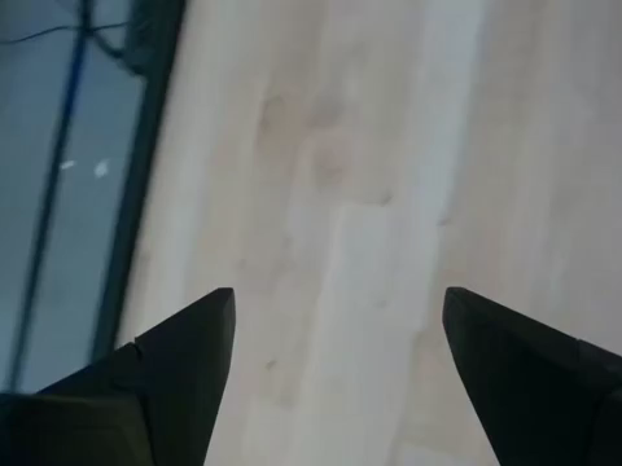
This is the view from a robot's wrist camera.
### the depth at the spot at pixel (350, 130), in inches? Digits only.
15.2

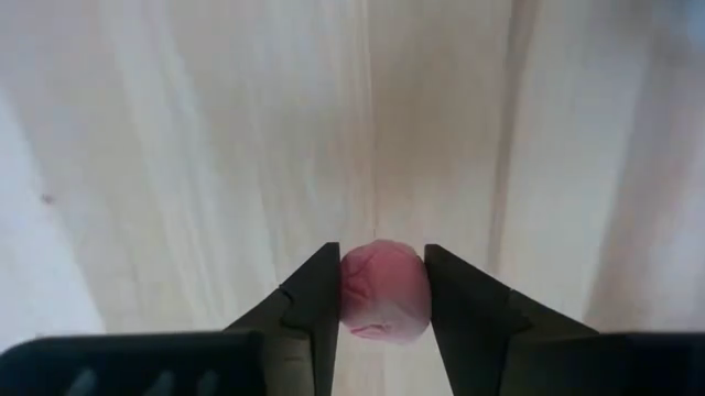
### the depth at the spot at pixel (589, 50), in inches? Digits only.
4.9

